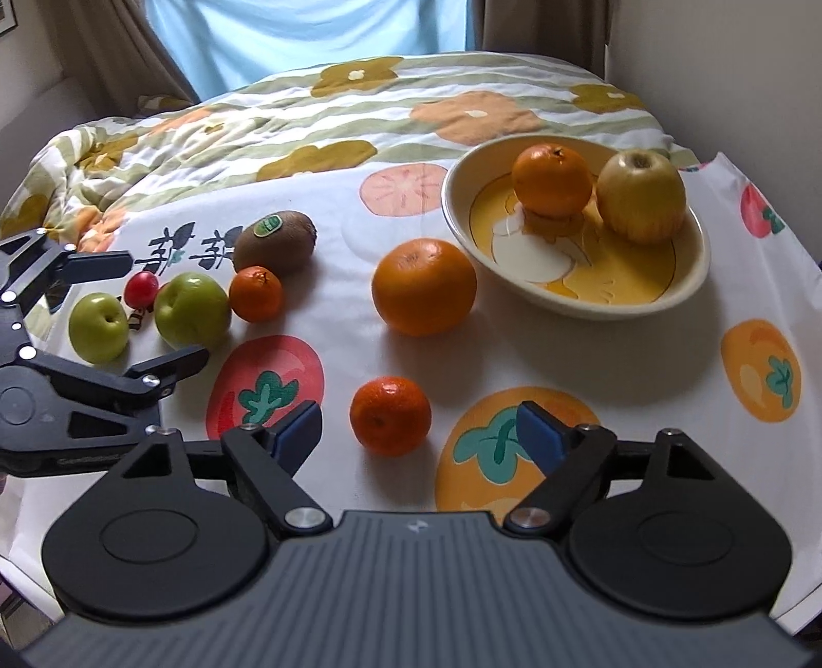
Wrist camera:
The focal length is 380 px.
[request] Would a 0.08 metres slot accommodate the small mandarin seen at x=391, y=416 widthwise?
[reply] Yes.
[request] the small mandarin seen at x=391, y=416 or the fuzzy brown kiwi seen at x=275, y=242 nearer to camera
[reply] It looks like the small mandarin is nearer.
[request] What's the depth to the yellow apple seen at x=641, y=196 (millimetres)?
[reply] It's 215 millimetres away.
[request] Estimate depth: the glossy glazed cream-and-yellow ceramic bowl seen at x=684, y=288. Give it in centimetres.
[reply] The depth is 19.0 centimetres.
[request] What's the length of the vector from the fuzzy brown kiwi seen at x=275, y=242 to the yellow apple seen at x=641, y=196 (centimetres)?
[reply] My estimate is 24.8 centimetres.
